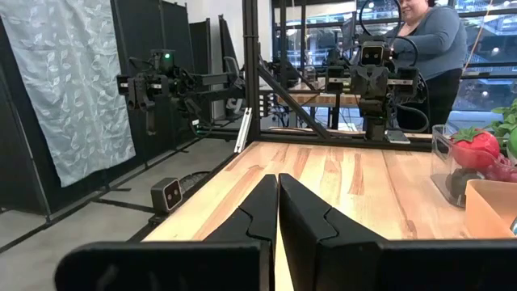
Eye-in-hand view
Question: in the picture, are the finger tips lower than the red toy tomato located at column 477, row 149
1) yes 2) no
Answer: 1) yes

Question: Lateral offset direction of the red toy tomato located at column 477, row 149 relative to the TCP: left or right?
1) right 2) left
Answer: 1) right

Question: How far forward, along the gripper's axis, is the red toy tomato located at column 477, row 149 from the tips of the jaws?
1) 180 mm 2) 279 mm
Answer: 2) 279 mm

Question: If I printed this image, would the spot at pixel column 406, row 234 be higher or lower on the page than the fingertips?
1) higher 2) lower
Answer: 2) lower

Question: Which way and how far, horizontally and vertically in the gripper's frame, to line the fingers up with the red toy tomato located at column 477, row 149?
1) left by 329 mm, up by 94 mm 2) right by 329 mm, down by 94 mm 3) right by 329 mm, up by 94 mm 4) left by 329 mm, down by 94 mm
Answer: 2) right by 329 mm, down by 94 mm

